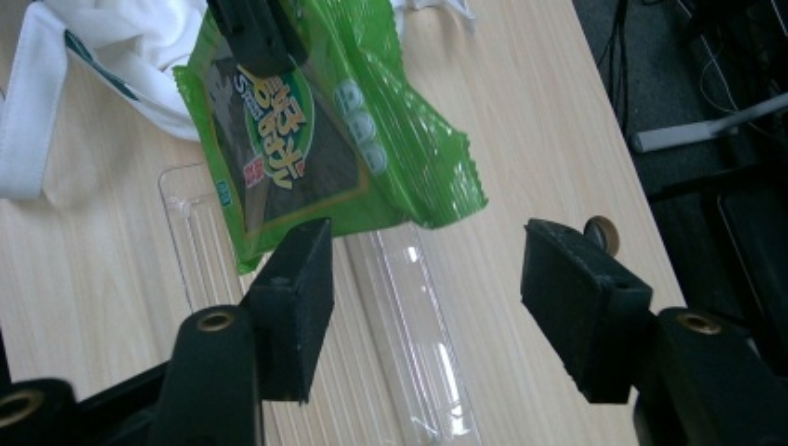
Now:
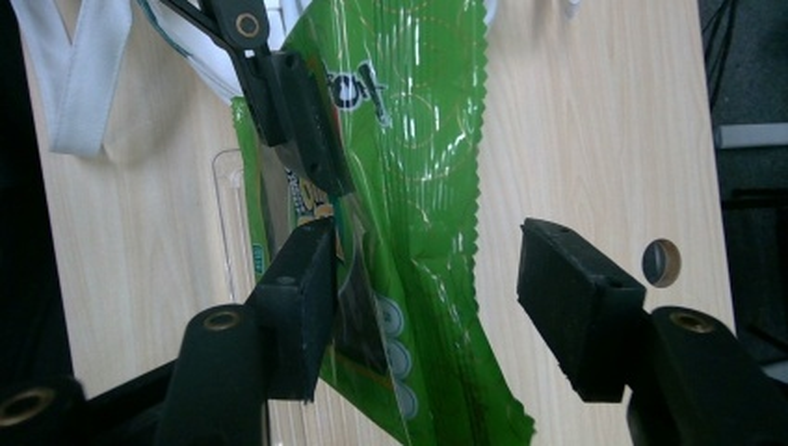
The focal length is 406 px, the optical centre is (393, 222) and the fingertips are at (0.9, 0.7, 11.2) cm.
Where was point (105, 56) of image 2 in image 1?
[41, 98]
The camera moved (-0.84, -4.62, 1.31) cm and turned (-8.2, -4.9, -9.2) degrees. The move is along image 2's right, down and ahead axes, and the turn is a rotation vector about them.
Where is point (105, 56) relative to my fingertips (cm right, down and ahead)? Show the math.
Match in image 1: (41, 98)
Lens distortion: small
Corrected for the turn = (41, 98) rotated by (8.2, 4.9, 9.2) degrees = (106, -11)
Parallax in y = -11 - 56 = -67 px
Pixels from centre = -11 - 222 = -233 px
Depth = (focal length * move down - pixels from centre * move ahead) / parallax = (406 * (-4.62) - (-233) * 1.31) / (-67) = (-1875.72 - (-305.23)) / (-67) = -1570.49 / (-67) = 23.4 cm
Right of the camera ≈ -16.9 cm
Down from the camera ≈ -9.7 cm
Offset = (right, down, depth) - fingertips = (-16.9, -9.7, 23.4) - (0.9, 0.7, 11.2) = (-17.8, -10.4, 12.2) cm
If I closed now, would that point be between the fingertips? no
